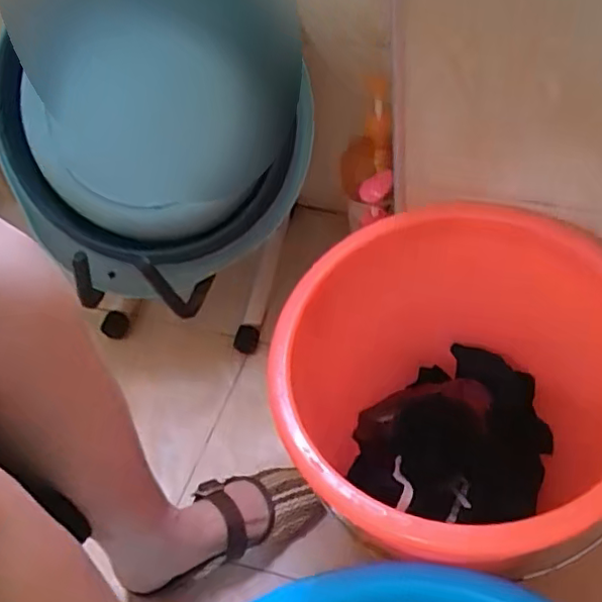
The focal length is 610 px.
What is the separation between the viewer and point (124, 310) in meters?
0.917

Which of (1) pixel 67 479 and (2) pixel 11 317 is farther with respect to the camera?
(1) pixel 67 479

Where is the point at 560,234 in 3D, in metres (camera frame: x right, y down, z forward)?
(0.232, -0.059, 0.526)

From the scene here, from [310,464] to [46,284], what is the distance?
0.203m

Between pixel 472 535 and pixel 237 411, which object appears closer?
pixel 472 535

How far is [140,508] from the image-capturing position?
21.46 inches

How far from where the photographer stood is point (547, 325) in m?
0.564

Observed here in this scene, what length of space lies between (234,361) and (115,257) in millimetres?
203

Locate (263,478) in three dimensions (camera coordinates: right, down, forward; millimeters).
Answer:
(-43, 208, 702)

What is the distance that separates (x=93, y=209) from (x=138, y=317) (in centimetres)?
21.1

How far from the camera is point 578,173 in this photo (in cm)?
55.5

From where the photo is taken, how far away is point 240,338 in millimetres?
868

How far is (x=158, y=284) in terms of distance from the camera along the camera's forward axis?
0.730 meters

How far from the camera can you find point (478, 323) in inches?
23.24

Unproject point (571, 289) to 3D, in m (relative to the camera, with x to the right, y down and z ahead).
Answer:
(0.246, -0.010, 0.527)

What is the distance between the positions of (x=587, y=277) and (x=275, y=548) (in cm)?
45.0

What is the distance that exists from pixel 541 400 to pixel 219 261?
0.424 metres

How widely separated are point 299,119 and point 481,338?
30.5cm

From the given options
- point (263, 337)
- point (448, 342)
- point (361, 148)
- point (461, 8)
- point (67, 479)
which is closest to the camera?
point (67, 479)

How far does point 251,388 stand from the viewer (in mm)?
839

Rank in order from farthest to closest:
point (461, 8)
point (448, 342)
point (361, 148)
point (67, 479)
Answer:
point (361, 148)
point (448, 342)
point (461, 8)
point (67, 479)

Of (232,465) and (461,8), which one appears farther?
(232,465)

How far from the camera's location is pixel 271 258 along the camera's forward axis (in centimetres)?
108.3
